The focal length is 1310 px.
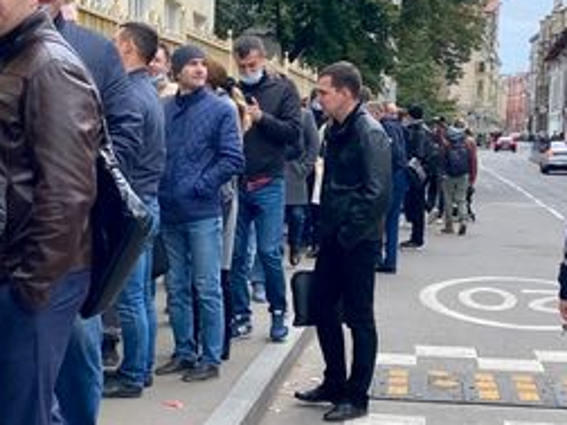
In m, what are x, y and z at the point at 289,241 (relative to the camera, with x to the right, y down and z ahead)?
(0.06, 0.32, 13.99)

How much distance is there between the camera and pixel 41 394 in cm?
378

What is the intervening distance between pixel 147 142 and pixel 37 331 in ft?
8.95

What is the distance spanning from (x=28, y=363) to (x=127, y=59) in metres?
3.48

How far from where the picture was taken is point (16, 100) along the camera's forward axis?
152 inches

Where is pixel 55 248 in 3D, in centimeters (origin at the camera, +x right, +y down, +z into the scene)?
(-66, 10, 377)

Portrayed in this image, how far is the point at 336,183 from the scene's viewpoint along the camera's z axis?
7.34 meters

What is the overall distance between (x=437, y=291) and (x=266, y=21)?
19030 millimetres

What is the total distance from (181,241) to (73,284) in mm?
3956

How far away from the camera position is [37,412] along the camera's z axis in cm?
377

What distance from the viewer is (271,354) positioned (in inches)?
343

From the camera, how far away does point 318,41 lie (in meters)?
31.3

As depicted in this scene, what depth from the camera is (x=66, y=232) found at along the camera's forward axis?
12.4ft

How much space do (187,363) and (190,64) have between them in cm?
180

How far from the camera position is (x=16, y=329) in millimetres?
3785

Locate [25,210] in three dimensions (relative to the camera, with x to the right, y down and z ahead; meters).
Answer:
(-0.76, -0.01, 3.85)

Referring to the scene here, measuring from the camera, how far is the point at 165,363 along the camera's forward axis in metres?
8.26

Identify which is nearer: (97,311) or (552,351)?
(97,311)

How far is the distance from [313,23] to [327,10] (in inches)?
19.6
